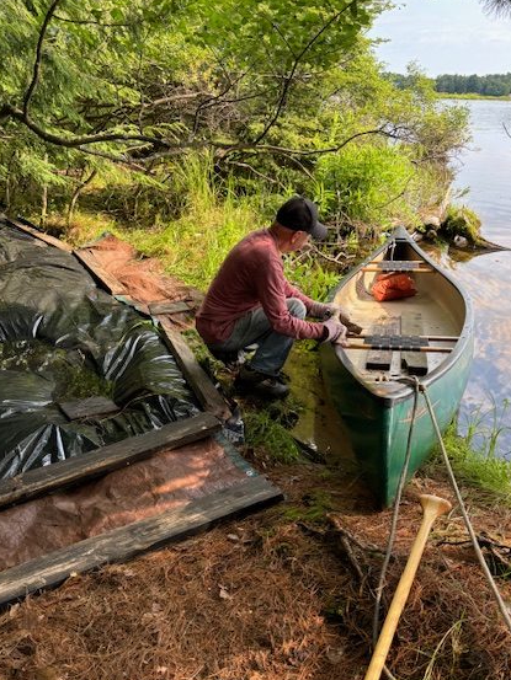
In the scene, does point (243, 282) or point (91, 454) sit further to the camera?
point (243, 282)

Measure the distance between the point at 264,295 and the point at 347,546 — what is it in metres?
1.73

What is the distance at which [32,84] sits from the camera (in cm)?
206

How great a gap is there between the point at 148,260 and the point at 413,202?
6.26m

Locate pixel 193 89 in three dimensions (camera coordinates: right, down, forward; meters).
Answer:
(-0.87, -3.52, 7.63)

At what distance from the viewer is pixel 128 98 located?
19.7ft

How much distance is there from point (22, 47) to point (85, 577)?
273 cm

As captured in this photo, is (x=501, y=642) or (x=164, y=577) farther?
(x=164, y=577)

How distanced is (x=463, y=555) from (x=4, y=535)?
202cm

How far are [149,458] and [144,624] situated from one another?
1.04 metres

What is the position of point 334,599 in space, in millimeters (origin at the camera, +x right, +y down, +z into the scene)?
(307, 1012, 2054)

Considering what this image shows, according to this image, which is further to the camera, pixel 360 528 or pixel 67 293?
pixel 67 293

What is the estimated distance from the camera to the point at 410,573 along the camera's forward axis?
5.97ft

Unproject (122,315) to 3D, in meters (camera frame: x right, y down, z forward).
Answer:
(-1.10, -0.20, 4.41)

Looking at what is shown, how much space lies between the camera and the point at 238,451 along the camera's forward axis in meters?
3.17

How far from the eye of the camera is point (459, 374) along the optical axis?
12.1ft

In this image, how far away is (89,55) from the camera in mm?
4318

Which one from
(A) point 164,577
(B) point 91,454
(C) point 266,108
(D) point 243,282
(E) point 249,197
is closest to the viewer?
(A) point 164,577

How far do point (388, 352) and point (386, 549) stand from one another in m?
2.19

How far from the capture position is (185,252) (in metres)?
6.62

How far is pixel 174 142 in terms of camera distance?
2.53 m

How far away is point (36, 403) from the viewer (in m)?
3.10

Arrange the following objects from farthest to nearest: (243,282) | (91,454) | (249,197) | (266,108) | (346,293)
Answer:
1. (249,197)
2. (266,108)
3. (346,293)
4. (243,282)
5. (91,454)
